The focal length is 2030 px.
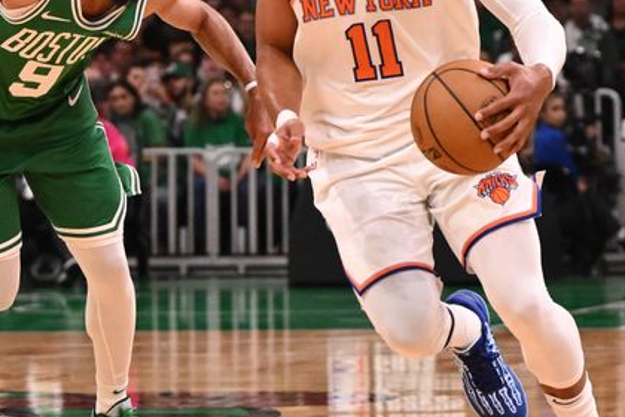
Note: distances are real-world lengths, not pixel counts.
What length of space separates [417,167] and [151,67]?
10762mm

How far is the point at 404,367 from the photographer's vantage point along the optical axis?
901 cm

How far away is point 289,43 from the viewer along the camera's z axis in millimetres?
6087

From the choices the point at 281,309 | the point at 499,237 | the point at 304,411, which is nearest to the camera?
the point at 499,237

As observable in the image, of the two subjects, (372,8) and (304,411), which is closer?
(372,8)

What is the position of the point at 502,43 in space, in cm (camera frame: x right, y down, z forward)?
(152, -131, 1619)

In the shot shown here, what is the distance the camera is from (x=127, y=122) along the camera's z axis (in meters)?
15.2

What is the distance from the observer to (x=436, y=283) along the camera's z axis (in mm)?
5955

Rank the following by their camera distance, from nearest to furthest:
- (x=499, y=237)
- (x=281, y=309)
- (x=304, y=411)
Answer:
(x=499, y=237) → (x=304, y=411) → (x=281, y=309)

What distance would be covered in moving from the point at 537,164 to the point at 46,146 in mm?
8112

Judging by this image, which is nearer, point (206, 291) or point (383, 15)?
point (383, 15)

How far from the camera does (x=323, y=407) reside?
7.65 metres

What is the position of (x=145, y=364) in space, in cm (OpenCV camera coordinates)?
(-78, 72, 945)

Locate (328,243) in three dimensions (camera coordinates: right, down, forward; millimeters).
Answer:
(110, 246, 14302)

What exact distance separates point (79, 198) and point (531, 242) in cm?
162

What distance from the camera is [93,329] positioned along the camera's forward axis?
6731 millimetres

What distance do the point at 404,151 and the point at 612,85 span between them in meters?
10.2

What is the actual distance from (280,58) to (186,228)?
32.2 ft

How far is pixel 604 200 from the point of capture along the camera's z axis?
14861 mm

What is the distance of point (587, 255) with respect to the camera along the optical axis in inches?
587

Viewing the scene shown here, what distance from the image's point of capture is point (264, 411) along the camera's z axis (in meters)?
7.56

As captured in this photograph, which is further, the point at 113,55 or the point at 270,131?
the point at 113,55

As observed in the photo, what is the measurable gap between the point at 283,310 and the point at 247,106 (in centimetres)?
627
